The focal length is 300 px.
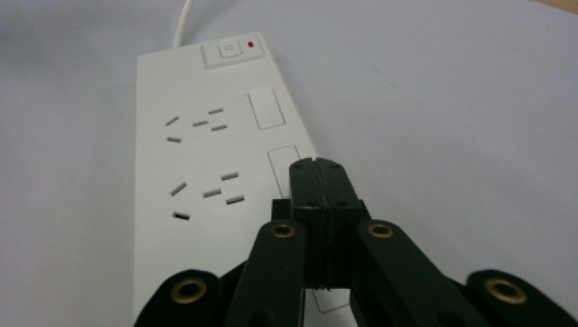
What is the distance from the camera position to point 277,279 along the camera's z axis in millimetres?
52

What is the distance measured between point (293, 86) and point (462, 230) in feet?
0.436

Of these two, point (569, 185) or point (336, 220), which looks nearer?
point (336, 220)

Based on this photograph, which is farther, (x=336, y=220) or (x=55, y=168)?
(x=55, y=168)

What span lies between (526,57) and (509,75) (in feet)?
0.092

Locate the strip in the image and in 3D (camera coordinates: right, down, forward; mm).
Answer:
[205,164], at (-39, 0, 139)

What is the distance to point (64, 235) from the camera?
147 mm

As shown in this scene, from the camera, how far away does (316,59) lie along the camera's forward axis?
222 millimetres

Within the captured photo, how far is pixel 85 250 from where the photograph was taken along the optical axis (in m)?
0.141

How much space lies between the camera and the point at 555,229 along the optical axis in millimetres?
137

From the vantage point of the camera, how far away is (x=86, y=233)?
5.77 inches

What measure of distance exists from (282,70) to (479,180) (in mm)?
143

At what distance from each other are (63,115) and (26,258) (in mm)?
100

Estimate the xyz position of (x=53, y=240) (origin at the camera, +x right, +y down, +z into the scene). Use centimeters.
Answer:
(-11.6, 3.8, 14.5)

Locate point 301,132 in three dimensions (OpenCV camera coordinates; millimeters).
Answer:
(7, -15, 147)

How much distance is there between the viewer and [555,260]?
12.9cm

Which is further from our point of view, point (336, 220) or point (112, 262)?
point (112, 262)

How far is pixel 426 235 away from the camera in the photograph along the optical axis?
0.455 feet
